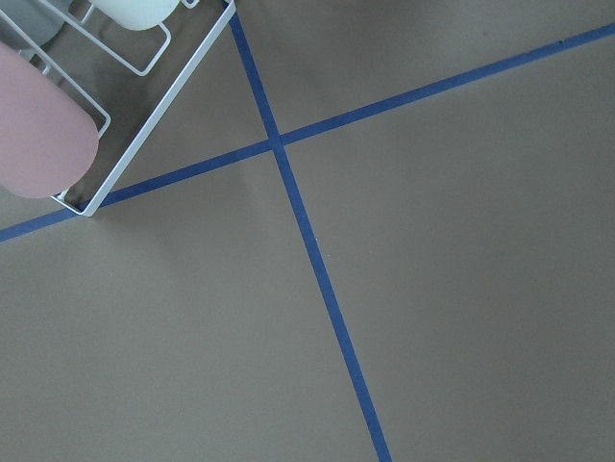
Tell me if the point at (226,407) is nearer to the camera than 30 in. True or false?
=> True
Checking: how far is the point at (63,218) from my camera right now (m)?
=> Approximately 0.381 m.
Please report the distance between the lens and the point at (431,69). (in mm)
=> Roughly 390 mm from the viewpoint.
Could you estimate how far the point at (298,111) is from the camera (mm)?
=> Depth: 388 mm.
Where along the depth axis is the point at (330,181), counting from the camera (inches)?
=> Close to 15.1 in.
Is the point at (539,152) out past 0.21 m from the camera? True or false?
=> True
